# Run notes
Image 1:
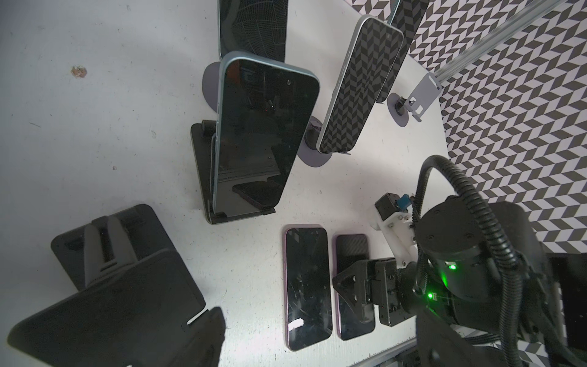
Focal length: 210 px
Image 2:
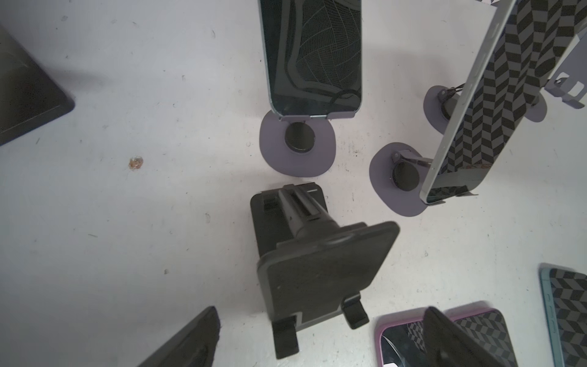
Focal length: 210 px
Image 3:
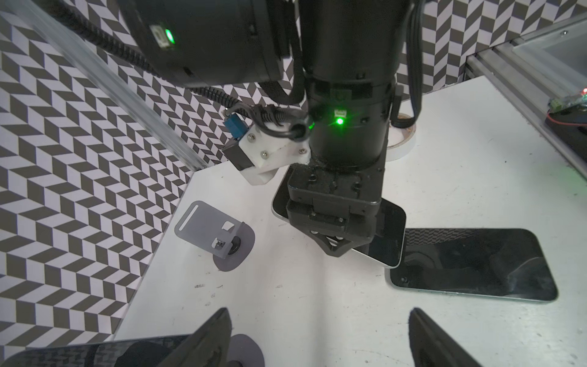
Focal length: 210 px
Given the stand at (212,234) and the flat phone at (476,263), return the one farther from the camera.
the stand
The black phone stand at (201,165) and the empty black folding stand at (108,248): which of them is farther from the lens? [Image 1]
the black phone stand
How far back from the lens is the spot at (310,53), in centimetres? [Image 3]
approx. 10.0 centimetres
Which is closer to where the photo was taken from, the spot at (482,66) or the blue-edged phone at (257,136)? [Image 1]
the blue-edged phone at (257,136)
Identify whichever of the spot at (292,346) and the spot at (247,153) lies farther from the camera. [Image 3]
the spot at (292,346)
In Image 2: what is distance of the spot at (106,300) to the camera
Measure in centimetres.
approx. 15.1 centimetres
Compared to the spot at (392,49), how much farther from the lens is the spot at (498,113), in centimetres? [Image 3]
approx. 22.2 centimetres
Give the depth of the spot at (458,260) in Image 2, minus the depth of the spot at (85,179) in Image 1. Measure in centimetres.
4.2 centimetres
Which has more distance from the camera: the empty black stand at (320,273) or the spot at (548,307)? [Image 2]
the spot at (548,307)
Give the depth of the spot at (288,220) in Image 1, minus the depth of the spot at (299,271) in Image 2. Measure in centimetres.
19.9 centimetres
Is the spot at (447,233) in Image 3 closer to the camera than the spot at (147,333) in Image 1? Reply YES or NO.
NO
